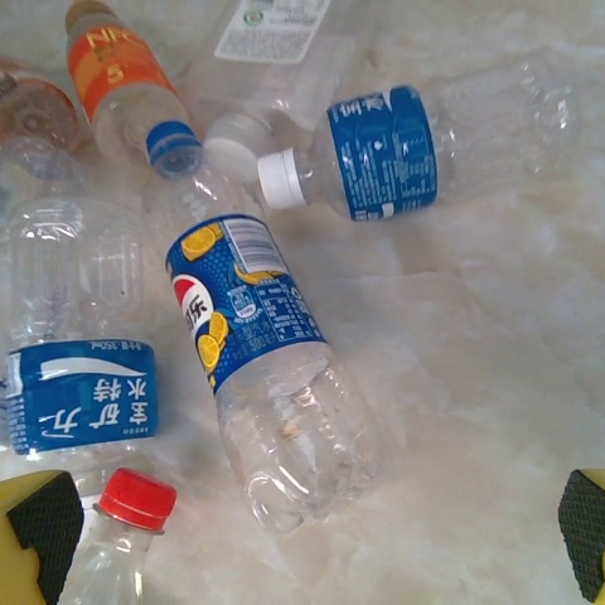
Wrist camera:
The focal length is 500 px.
Would light from a torch held at the white cap @ (277, 173) have to travel right or left across the picture to reach the orange-label bottle @ (110, 59)?
left
If this photo were printed on thin paper and viewed through the back against a light, would the blue-labelled bottle @ (392, 150) appear to the right or left of the white cap @ (277, 173)?
left
Suppose the glossy red cap @ (135, 498) were placed in the orange-label bottle @ (110, 59)'s spot. Would it appear larger in the camera image than it does now?
no
If a robot used the blue-labelled bottle @ (392, 150)'s position as its estimate of where the orange-label bottle @ (110, 59) is, which way would that estimate be off in the image, right or left?
right
Where would the glossy red cap @ (135, 498) land, top or bottom, once the image is given a quarter-turn counterclockwise?
bottom
